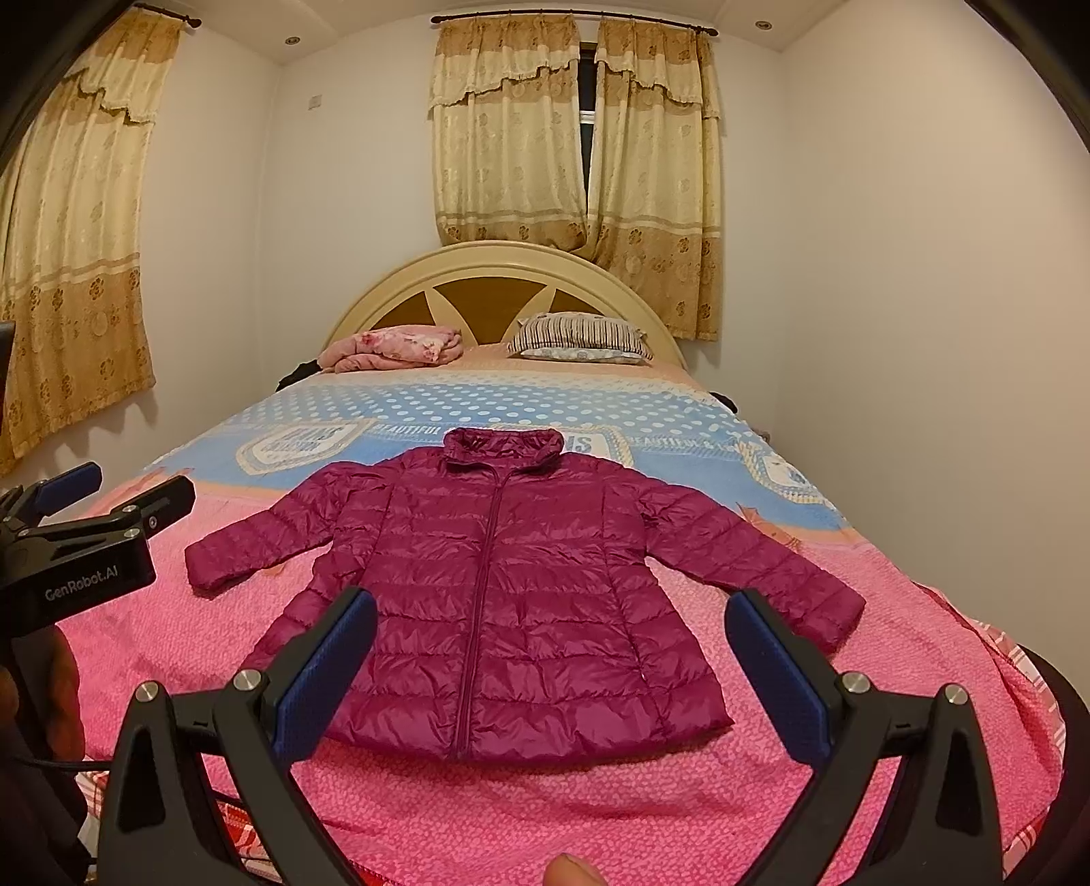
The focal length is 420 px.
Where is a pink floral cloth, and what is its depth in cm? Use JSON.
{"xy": [395, 345], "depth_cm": 151.7}
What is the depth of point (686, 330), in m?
1.93
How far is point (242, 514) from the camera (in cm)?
56.1
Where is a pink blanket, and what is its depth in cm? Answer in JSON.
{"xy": [690, 816], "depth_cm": 22.1}
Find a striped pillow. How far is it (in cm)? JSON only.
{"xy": [565, 327], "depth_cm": 172.8}
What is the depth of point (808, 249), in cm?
152.9
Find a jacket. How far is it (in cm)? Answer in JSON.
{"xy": [531, 638], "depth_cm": 36.7}
